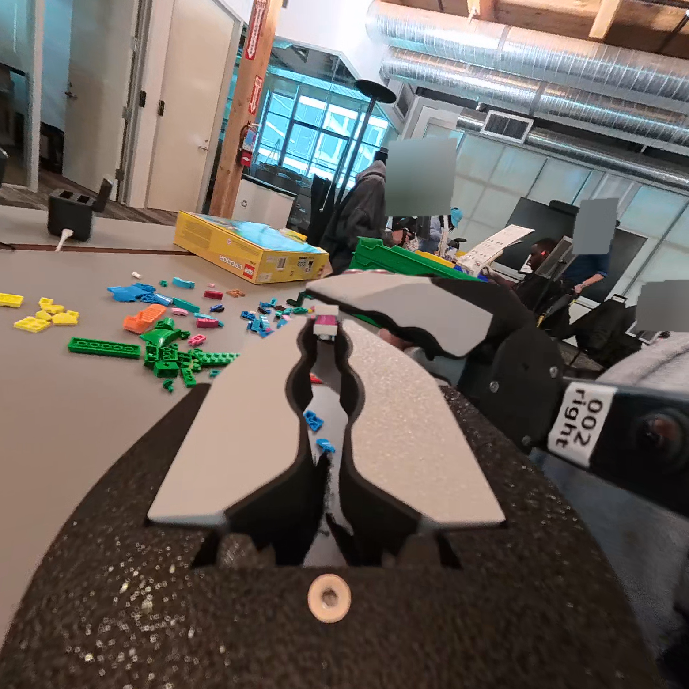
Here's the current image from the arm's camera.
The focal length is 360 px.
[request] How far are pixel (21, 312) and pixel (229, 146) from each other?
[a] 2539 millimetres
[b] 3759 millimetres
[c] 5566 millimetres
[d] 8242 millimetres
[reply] b
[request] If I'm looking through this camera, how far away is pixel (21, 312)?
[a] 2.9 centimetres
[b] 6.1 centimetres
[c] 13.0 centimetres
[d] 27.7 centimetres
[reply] d
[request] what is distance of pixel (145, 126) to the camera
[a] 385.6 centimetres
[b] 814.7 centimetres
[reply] a
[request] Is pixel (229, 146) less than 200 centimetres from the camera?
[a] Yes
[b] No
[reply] b
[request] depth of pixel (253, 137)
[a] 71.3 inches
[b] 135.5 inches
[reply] b
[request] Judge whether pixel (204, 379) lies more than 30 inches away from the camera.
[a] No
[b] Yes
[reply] a
